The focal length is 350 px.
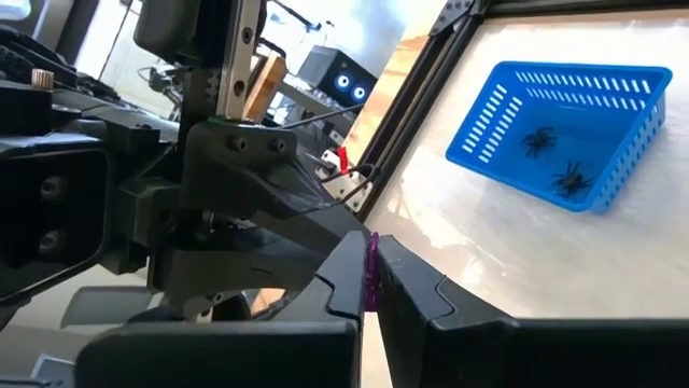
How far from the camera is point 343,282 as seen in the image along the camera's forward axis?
0.072 meters

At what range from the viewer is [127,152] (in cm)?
12.6

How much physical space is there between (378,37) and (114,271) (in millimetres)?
2193

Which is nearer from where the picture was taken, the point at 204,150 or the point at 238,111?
the point at 204,150

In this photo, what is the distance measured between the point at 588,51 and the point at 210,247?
396 mm

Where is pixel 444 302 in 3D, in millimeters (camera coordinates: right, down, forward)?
(19, 20, 65)

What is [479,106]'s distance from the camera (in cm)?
35.9

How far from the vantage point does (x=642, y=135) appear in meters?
0.250

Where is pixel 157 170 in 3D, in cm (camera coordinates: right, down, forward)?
(-6.9, -0.8, 13.1)

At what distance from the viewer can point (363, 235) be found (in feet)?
0.339

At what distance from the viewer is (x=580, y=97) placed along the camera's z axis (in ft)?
1.021

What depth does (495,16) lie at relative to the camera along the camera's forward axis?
0.465 meters

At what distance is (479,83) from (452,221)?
186 mm

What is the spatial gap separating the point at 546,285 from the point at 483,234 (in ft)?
0.262

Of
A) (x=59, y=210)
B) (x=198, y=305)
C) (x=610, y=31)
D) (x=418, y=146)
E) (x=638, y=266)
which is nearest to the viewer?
(x=59, y=210)

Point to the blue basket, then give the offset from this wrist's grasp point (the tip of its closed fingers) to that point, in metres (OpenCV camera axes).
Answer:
(560, 119), offset (0.201, -0.090, 0.228)

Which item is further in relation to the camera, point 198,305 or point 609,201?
point 609,201

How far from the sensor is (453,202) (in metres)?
0.411
